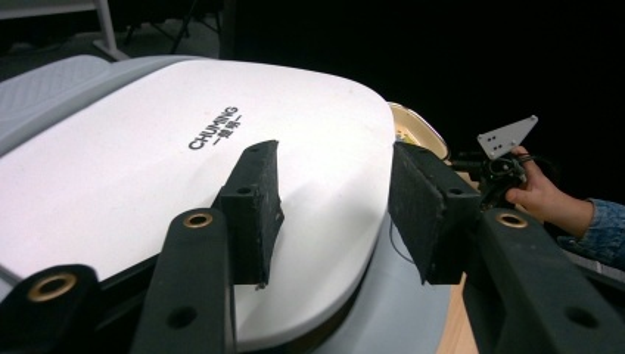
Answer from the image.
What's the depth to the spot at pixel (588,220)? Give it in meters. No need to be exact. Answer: 0.49 m
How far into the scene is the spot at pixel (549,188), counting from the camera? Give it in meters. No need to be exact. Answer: 0.49 m
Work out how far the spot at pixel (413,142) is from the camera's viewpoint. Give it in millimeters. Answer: 475 mm
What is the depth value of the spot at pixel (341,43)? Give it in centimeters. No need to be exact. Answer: 123 cm
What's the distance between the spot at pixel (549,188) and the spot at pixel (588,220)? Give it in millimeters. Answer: 80 mm
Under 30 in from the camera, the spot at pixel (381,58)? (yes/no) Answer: No
